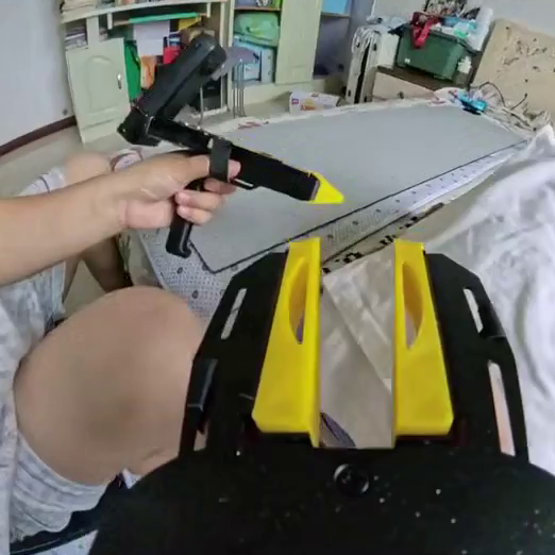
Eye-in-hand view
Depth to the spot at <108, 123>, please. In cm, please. about 251.7 centimeters
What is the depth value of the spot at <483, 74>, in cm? about 189.7 centimeters
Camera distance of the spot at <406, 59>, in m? about 2.172 meters
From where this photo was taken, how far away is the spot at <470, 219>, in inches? about 11.8 inches
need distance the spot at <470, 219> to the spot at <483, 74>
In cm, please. about 288.0 centimeters
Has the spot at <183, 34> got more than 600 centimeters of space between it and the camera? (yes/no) no
